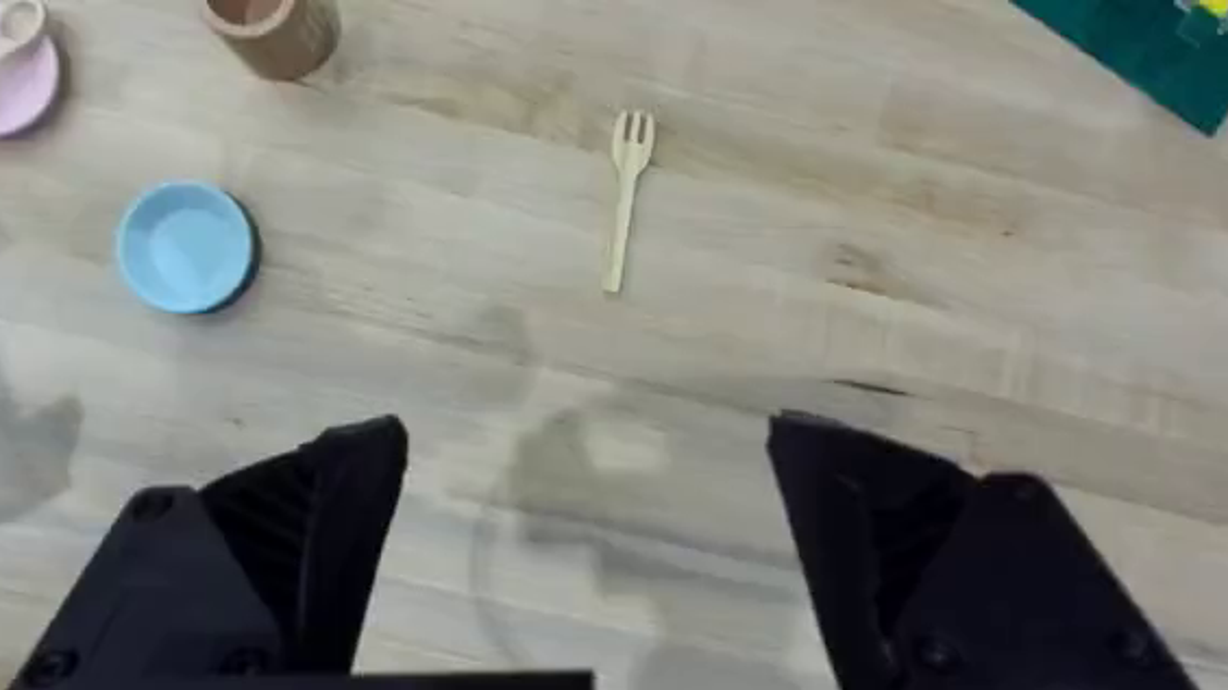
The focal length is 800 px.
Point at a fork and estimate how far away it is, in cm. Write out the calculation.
Location: (625, 192)
Edge pixels: (626, 267), (634, 110)
Size in pixels = √((634 - 626)² + (267 - 110)²) = 157 px
True size ≈ 9.7 cm
Depth = focal length · true size / size in pixels = 800 · 9.7 / 157 = 49.4 cm
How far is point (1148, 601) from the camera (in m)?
0.497
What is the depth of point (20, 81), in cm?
47.5
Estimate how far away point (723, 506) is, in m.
0.490
